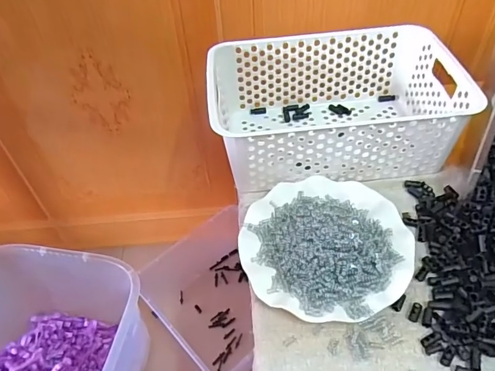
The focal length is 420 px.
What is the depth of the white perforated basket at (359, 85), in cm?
55.5
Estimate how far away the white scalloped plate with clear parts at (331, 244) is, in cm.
45.5
